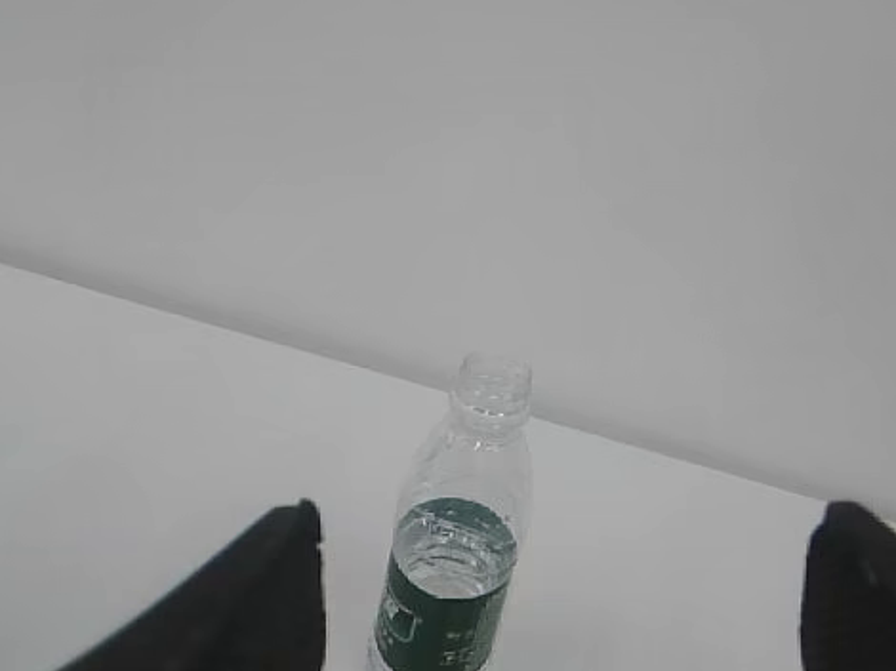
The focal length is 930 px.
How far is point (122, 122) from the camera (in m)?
0.611
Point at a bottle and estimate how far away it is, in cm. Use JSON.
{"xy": [464, 500], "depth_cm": 38.6}
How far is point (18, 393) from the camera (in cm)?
55.2
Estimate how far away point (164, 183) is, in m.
0.628
